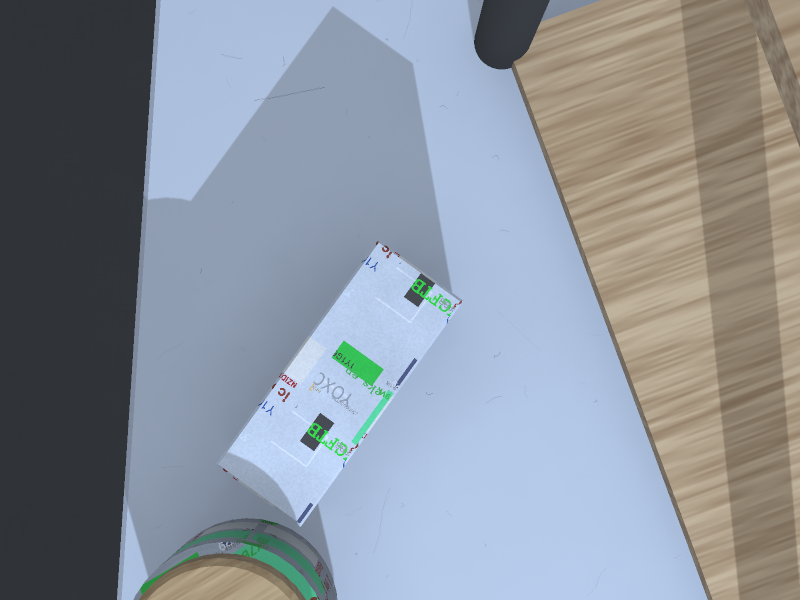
- distance from camera to the box at (339, 383) in inches? Number only.
= 18.4
- Camera-to-spot at pixel (233, 68) range in inches? Number only.
= 21.2
- Could you estimate how much farther the spot at pixel (60, 438) is from the camera than the spot at pixel (163, 262) in inches? Number only.
= 24.3
